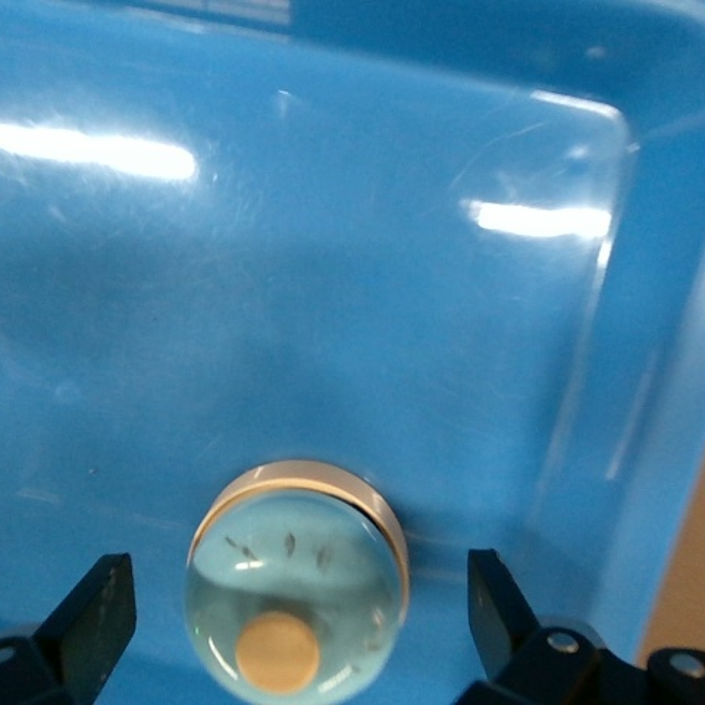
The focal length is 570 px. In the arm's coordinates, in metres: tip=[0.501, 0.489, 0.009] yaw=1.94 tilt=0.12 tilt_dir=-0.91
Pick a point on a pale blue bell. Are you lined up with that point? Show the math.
Pale blue bell: pixel (295, 580)
Going straight down, the gripper lands at: (301, 561)
Gap right in the picture ≈ 0.003 m
Gap up in the picture ≈ 0.008 m, ignoring height (the point only appears below the landing spot because of the viewpoint)
Picture right, in the arm's axes = (cos(yaw), sin(yaw)) = (cos(1.94), sin(1.94)) = (-0.361, 0.933)
Picture up, in the arm's axes = (-sin(yaw), cos(yaw)) = (-0.933, -0.361)
Move = gap right × picture right + gap up × picture up = 0.003 × (-0.361, 0.933) + 0.008 × (-0.933, -0.361) = (-0.009, 0.000) m
New position = tip + move = (0.501, 0.489) + (-0.009, 0.000) = (0.492, 0.489) m
Length of the move = √((-0.009)² + 0.000²) = 0.009 m
Lined up (within 0.02 m)? 0.009 < 0.02, so yes
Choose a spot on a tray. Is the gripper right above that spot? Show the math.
Tray: pixel (306, 294)
Going straight down, the gripper lands at: (301, 561)
Gap right in the picture ≈ 0.002 m
Gap up in the picture ≈ 0.077 m
Picture right, in the arm's axes = (cos(yaw), sin(yaw)) = (cos(1.94), sin(1.94)) = (-0.361, 0.933)
Picture up, in the arm's axes = (-sin(yaw), cos(yaw)) = (-0.933, -0.361)
Move = gap right × picture right + gap up × picture up = 0.002 × (-0.361, 0.933) + 0.077 × (-0.933, -0.361) = (-0.073, -0.026) m
New position = tip + move = (0.501, 0.489) + (-0.073, -0.026) = (0.428, 0.463) m
Length of the move = √((-0.073)² + (-0.026)²) = 0.077 m
Lined up (within 0.02 m)? 0.077 ≥ 0.02, so no
